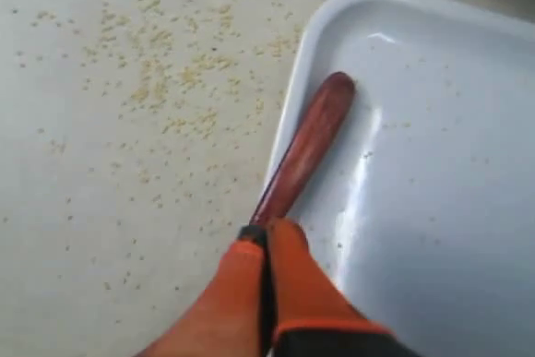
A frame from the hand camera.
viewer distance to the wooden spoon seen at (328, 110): 178 mm
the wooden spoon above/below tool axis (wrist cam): Up: 22 mm
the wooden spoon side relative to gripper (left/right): Right
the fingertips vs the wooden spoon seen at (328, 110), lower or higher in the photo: Lower
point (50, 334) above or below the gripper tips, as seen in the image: Below
